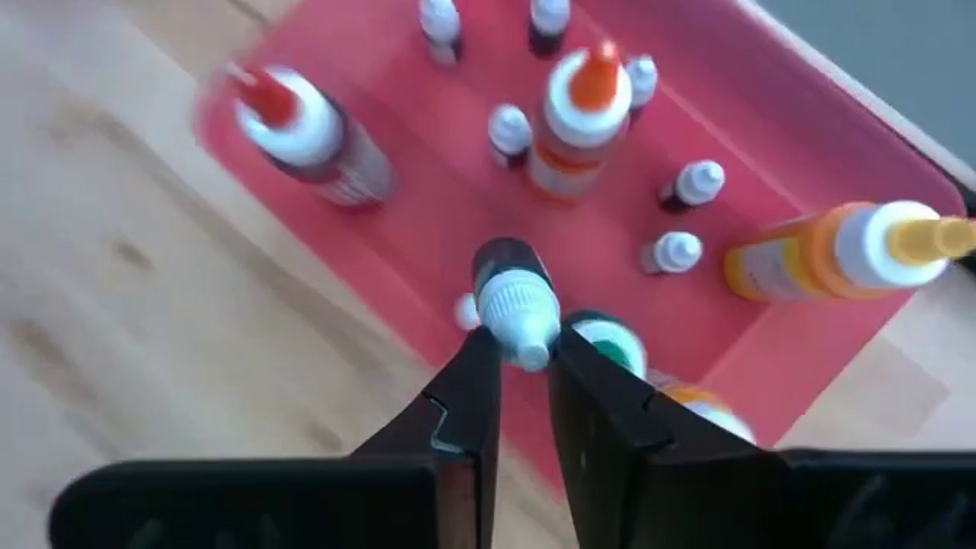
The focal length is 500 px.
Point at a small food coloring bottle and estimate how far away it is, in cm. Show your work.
Pixel: (504, 272)
Edge pixels: (483, 322), (553, 285)
Size in the image = √((553 - 483)² + (322 - 285)²) = 79 px
True size ≈ 1.8 cm
Depth = focal length · true size / size in the image = 500 · 1.8 / 79 = 11.4 cm
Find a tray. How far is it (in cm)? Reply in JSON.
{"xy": [382, 244], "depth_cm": 25.9}
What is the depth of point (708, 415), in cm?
15.2
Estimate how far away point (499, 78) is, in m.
0.26
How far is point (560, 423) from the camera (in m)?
0.10
